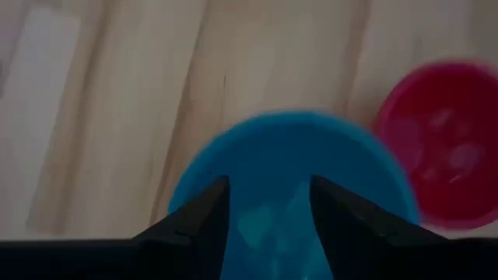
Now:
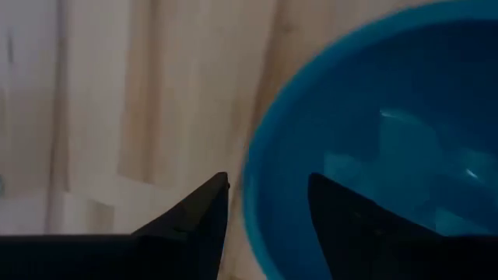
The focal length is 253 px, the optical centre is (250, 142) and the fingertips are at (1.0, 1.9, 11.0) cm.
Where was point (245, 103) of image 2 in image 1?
[157, 165]
